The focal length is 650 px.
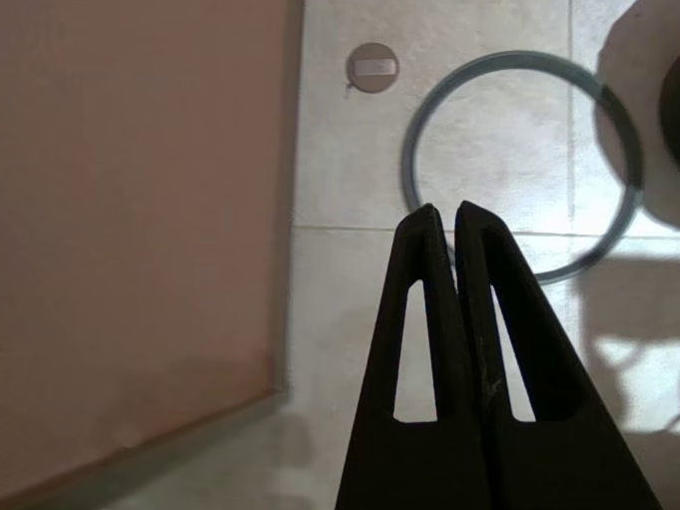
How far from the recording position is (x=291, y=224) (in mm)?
699

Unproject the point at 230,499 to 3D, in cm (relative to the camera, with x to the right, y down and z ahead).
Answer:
(-11.4, 25.5, 69.0)

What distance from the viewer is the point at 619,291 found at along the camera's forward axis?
26.38 inches

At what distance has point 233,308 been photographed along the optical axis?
21.05 inches

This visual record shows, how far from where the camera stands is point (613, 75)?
70.8 cm

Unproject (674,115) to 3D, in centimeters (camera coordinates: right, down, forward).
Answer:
(35.1, -14.7, 66.0)

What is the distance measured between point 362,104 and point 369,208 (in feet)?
0.39

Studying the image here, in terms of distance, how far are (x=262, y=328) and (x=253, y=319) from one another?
2.7cm

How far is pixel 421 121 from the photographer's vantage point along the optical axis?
0.71 m

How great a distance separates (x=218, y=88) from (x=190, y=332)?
0.19m

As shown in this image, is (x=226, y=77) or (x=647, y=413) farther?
(x=647, y=413)

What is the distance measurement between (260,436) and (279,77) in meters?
0.37

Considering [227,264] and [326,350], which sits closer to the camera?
[227,264]

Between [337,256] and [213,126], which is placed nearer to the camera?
[213,126]

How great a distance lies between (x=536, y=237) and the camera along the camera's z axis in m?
0.69

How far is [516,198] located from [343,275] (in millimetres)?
204

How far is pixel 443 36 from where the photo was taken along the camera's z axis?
0.73 m

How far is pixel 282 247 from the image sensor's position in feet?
2.21

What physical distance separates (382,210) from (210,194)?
25.6 cm

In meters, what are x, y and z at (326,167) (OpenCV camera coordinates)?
(-0.015, -0.096, 0.717)

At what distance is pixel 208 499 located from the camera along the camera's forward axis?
27.24 inches
